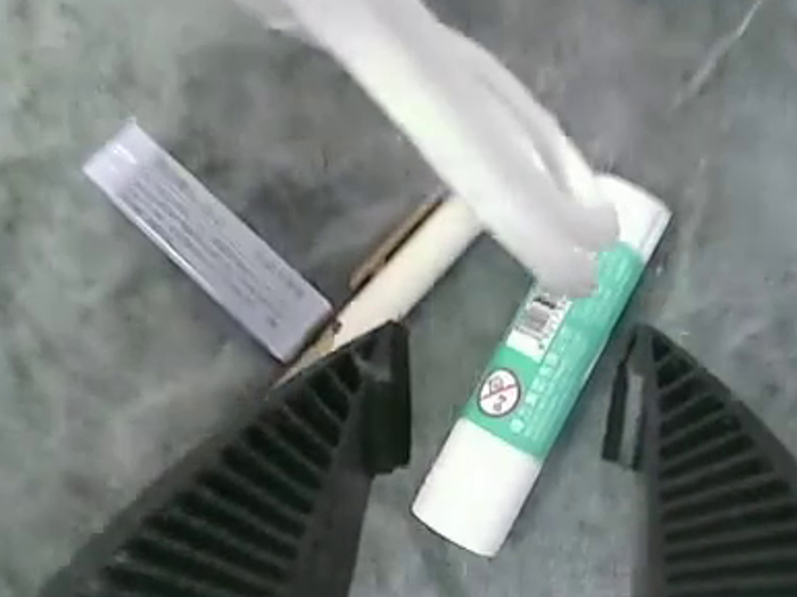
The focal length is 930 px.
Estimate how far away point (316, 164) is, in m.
0.21
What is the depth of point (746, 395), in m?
0.20
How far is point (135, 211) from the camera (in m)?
0.20
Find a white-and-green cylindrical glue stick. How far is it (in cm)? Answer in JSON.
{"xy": [533, 368], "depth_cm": 18.6}
